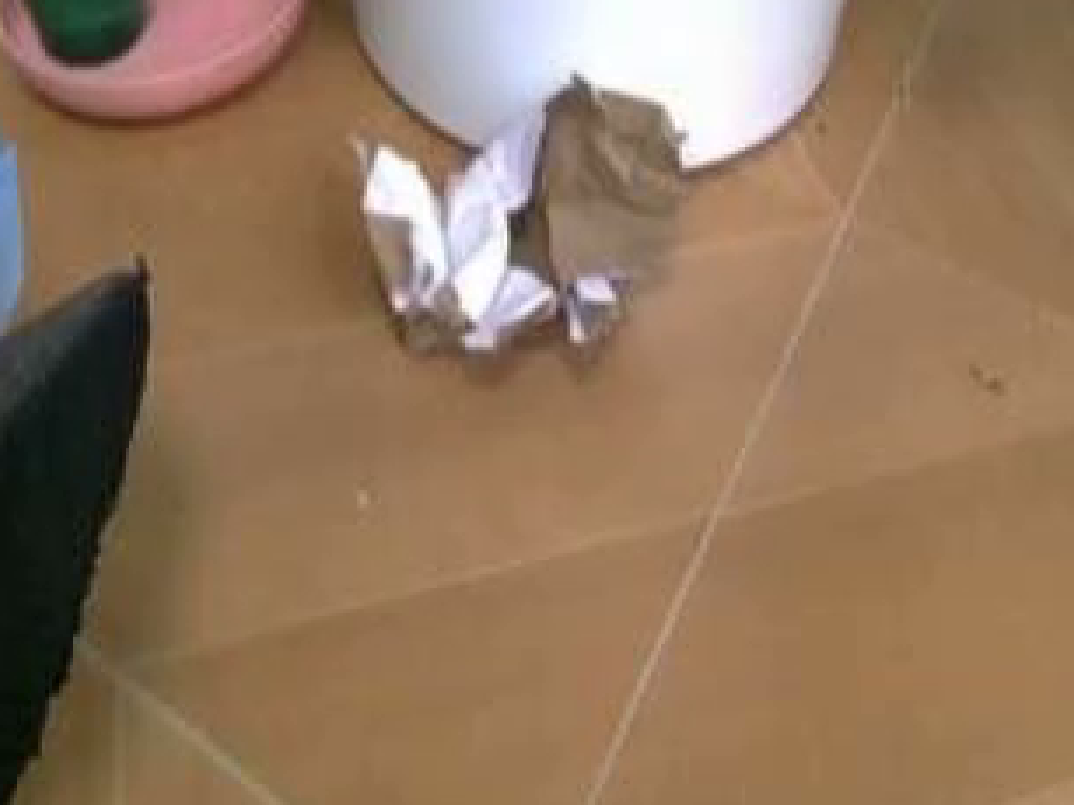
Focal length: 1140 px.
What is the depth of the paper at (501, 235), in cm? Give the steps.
Physical size ≈ 16.4 cm
Opposite edges: (381, 273), (679, 181)
Size in pixels = √((679 − 381)² + (273 − 181)²) = 312 px
Distance from the camera = focal length × physical size ÷ size in pixels = 1140 × 16.4 ÷ 312 = 59.9 cm
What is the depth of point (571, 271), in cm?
59.4
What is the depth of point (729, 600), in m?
0.54
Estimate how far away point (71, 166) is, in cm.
71.0
